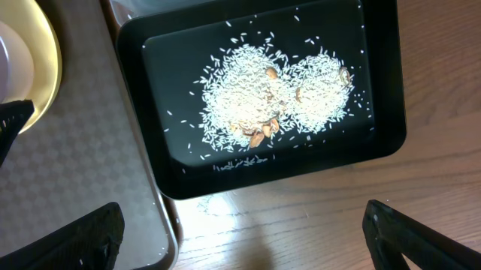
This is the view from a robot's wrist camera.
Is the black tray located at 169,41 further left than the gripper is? yes
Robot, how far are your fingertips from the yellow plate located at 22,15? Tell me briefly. Around 0.312 meters, I'd say.
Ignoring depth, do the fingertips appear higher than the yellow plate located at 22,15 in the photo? No.
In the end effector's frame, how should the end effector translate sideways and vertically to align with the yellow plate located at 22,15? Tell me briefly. Go 0.223 meters left and 0.079 meters up.
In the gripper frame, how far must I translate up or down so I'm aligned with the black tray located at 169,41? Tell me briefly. Offset is 0.053 meters up.
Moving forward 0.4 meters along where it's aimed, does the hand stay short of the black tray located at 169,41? no
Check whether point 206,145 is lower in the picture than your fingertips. No.
